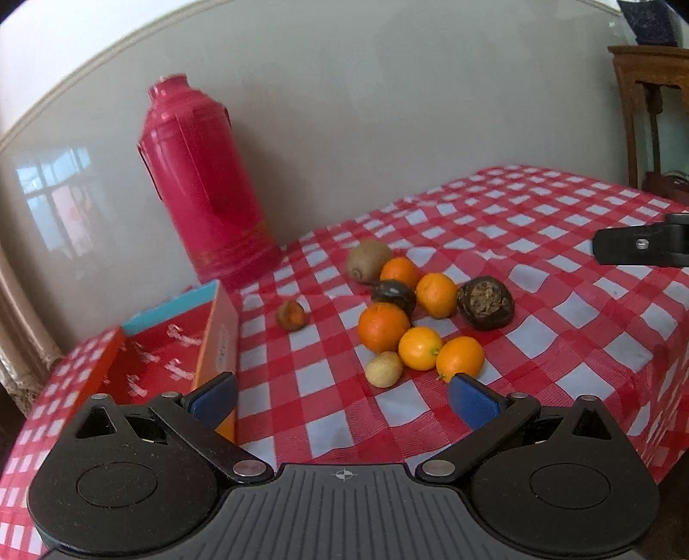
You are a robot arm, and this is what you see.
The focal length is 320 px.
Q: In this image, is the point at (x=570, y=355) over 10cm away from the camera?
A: Yes.
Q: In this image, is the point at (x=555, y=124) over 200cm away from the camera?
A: No.
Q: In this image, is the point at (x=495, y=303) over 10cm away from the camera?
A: Yes.
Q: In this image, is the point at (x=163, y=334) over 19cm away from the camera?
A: Yes.
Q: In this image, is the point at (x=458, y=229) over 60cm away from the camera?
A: No.
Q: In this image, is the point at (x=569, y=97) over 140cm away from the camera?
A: No.
